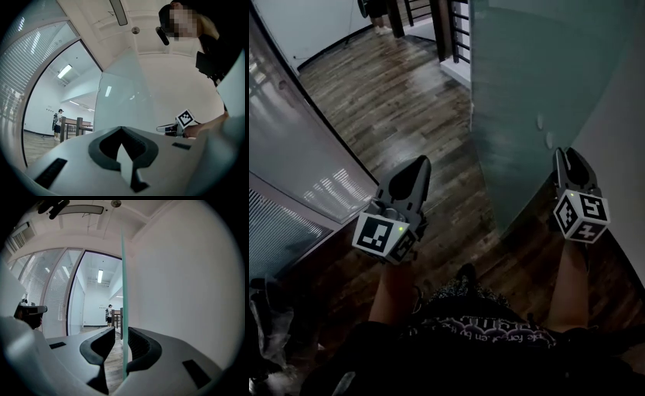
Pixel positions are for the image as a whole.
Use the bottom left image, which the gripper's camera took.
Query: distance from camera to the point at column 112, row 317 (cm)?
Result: I'd say 318.2 cm.
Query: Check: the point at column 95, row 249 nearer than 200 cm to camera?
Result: Yep
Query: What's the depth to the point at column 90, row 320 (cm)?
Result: Depth: 367.8 cm.
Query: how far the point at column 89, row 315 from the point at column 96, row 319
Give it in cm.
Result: Somewhere around 53.6 cm.
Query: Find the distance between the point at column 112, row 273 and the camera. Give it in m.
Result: 3.427 m, roughly.
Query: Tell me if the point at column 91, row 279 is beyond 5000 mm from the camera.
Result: Nope
